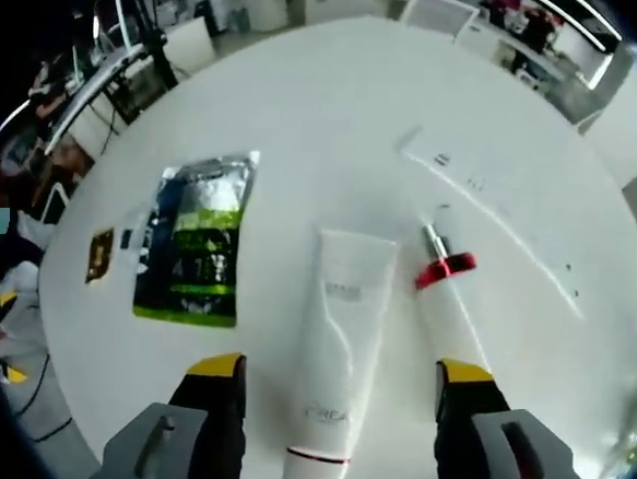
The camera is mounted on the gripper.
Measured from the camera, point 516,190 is 18.7 centimeters away.
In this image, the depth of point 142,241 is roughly 18.6 centimeters.
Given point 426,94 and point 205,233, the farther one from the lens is point 426,94.
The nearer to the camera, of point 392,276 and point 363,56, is point 392,276.
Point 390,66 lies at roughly 29.2 centimeters from the camera.
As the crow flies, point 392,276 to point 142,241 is 23.5 centimeters.
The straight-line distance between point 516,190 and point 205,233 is 32.0 centimeters.
